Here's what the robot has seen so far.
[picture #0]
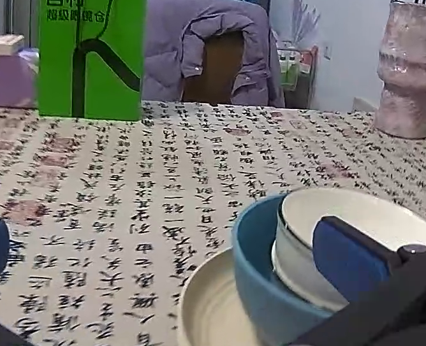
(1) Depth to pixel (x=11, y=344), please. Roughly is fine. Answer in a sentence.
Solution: Seen from the camera, pixel (x=11, y=344) lies at a depth of 64 millimetres.
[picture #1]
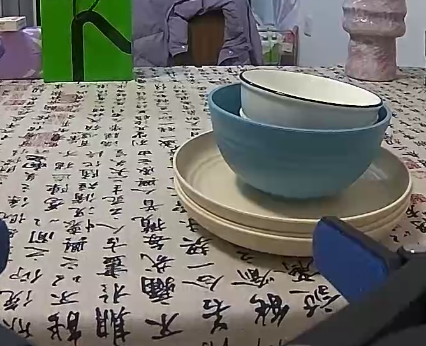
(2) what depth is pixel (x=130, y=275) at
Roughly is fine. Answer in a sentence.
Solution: Pixel (x=130, y=275) lies at roughly 318 millimetres from the camera.
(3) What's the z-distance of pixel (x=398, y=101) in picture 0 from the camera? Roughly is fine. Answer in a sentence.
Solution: The depth of pixel (x=398, y=101) in picture 0 is 828 millimetres.
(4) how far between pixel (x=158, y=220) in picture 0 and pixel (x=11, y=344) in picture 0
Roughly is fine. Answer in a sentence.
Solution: The real-world distance between pixel (x=158, y=220) in picture 0 and pixel (x=11, y=344) in picture 0 is approximately 431 millimetres.
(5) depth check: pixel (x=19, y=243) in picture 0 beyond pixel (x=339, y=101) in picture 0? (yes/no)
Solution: no
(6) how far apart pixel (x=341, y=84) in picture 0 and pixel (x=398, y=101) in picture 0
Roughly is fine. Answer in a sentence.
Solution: The Euclidean distance from pixel (x=341, y=84) in picture 0 to pixel (x=398, y=101) in picture 0 measures 1259 millimetres.
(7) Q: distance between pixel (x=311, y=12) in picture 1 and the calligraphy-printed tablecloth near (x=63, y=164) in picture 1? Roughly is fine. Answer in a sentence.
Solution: The Euclidean distance from pixel (x=311, y=12) in picture 1 to the calligraphy-printed tablecloth near (x=63, y=164) in picture 1 measures 1991 millimetres.
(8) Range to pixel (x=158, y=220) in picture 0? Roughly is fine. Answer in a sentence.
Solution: The depth of pixel (x=158, y=220) in picture 0 is 494 millimetres.
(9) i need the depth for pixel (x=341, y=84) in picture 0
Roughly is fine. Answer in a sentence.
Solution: Measured from the camera, pixel (x=341, y=84) in picture 0 is 2039 millimetres away.
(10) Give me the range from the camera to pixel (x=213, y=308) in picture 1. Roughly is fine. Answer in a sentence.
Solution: From the look of it, pixel (x=213, y=308) in picture 1 is 290 millimetres from the camera.
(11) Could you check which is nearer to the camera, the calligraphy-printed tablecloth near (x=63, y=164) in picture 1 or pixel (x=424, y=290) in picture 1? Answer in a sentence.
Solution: Comparing how far the calligraphy-printed tablecloth near (x=63, y=164) in picture 1 and pixel (x=424, y=290) in picture 1 are from the camera, the nearer is pixel (x=424, y=290) in picture 1.
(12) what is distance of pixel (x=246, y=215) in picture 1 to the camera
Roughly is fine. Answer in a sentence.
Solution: The depth of pixel (x=246, y=215) in picture 1 is 317 millimetres.
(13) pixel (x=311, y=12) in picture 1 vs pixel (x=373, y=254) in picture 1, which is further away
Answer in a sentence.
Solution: Between pixel (x=373, y=254) in picture 1 and pixel (x=311, y=12) in picture 1, the one that lies farther from the camera is pixel (x=311, y=12) in picture 1.
